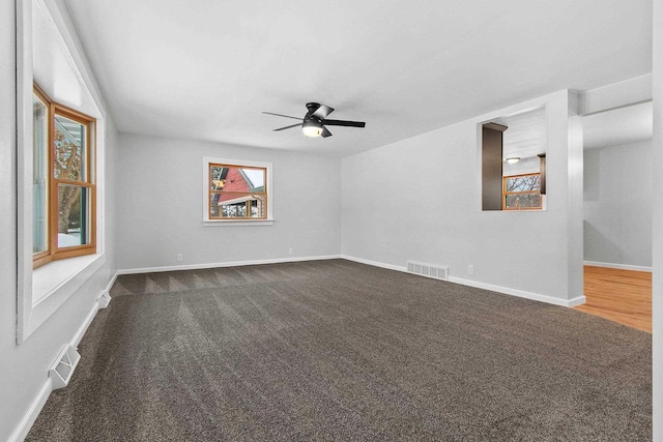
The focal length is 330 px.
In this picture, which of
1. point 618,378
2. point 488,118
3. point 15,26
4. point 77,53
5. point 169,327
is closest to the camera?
point 15,26

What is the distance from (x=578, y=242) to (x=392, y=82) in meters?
2.82

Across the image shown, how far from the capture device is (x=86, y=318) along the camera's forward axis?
2971mm

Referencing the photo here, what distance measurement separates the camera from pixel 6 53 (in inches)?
55.5

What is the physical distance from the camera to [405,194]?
19.5 ft

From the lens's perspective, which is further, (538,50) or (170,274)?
(170,274)

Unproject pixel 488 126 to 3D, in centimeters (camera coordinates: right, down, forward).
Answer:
(242, -145, 506)

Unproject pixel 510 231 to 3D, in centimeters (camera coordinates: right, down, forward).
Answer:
(232, 13, 427)

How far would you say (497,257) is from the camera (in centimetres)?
441

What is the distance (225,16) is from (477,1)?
5.77 ft

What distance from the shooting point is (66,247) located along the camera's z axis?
3.21 metres

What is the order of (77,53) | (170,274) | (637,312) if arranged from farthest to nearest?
(170,274)
(637,312)
(77,53)

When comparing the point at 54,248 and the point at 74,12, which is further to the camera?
the point at 54,248

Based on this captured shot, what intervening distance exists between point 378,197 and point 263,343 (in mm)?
4511

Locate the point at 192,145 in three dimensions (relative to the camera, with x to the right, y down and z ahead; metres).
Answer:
(-2.61, -1.42, 6.16)

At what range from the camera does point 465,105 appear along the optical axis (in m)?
4.18

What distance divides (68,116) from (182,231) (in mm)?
2995

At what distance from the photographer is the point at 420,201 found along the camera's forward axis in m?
5.63

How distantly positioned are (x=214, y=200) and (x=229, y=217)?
17.6 inches

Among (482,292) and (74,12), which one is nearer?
(74,12)

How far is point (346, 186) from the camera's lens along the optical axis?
766cm

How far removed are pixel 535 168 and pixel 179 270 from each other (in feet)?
26.8

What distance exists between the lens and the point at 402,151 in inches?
237
